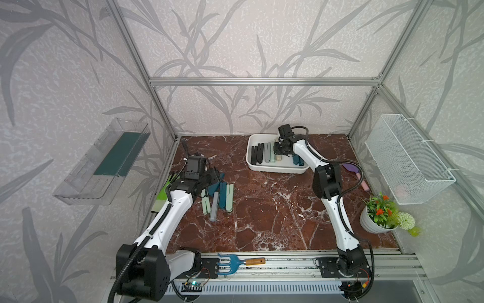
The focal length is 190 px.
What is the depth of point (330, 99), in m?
1.07
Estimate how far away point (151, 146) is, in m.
1.03
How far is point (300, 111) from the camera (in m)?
1.14
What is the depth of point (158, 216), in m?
0.48
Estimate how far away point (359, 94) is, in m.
1.04
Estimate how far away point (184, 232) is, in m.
0.85
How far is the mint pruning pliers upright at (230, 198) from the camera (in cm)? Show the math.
Real span: about 13.8 cm
Opposite edges: (230, 184), (230, 211)
Apparent span = 211 - 184 = 27 px
Depth = focal length * real span / apparent span = 190 * 13.8 / 27 = 97.1 cm
